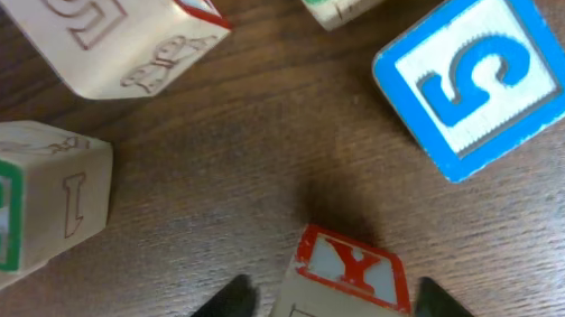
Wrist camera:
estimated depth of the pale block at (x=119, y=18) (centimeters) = 7.3
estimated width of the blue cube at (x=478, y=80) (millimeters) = 31
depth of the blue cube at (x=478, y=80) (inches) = 2.7
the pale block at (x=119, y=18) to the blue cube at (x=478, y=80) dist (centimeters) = 7.2
